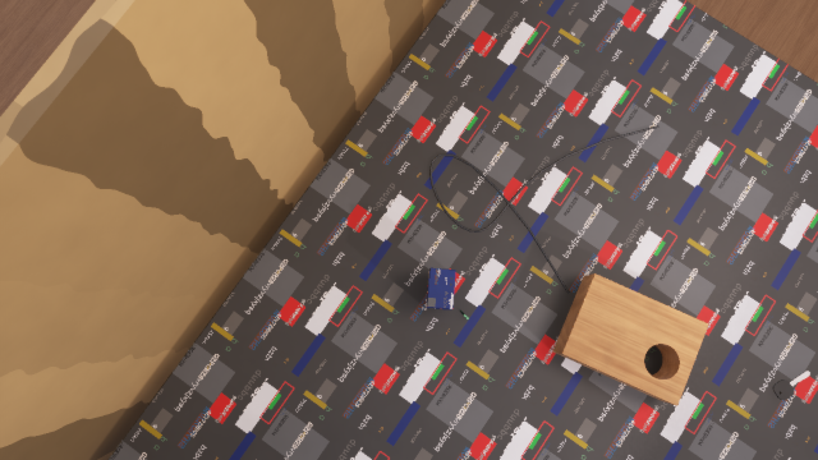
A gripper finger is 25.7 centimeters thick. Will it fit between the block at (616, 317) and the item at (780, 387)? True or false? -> False
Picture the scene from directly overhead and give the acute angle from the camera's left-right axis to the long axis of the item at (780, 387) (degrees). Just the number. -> 32
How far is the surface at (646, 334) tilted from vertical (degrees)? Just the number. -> 90
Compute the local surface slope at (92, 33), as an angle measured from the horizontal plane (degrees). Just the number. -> 0
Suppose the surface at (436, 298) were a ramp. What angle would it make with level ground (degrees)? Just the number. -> 0
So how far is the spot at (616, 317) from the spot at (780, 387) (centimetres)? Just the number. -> 26.1
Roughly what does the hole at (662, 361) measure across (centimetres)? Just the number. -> 4.6
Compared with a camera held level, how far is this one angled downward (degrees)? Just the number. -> 82
